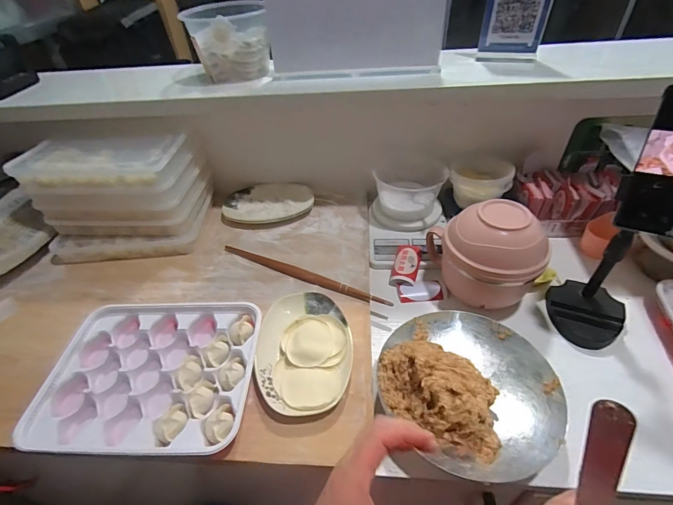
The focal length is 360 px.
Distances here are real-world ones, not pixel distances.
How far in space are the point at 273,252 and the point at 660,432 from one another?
61.3 cm

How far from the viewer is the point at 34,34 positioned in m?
1.431

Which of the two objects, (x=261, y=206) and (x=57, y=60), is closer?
(x=261, y=206)

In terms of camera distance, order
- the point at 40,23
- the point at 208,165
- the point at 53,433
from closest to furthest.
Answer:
the point at 53,433, the point at 208,165, the point at 40,23

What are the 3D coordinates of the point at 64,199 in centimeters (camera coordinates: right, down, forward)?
(-50.9, -9.9, 65.4)

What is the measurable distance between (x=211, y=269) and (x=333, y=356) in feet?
1.014

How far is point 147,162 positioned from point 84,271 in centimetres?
27.2

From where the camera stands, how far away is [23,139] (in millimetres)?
769

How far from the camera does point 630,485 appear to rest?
16.66 inches

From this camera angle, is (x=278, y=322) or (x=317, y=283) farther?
(x=317, y=283)

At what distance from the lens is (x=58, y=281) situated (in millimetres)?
678

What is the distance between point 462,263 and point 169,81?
25.18 inches

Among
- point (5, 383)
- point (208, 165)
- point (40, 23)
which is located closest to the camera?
point (5, 383)

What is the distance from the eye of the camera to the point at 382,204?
74.2 centimetres

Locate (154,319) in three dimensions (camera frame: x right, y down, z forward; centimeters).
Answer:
(-28.9, 10.7, 55.9)

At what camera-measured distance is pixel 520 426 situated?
0.442m

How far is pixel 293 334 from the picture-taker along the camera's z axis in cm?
53.2

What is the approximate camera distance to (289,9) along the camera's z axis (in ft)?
1.972

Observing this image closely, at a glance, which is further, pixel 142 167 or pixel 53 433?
pixel 142 167

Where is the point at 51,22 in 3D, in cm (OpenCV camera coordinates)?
(-122.5, -98.5, 150.5)

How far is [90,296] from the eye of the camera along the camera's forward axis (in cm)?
64.4

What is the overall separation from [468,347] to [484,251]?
0.142 m

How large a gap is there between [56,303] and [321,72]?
0.637 metres
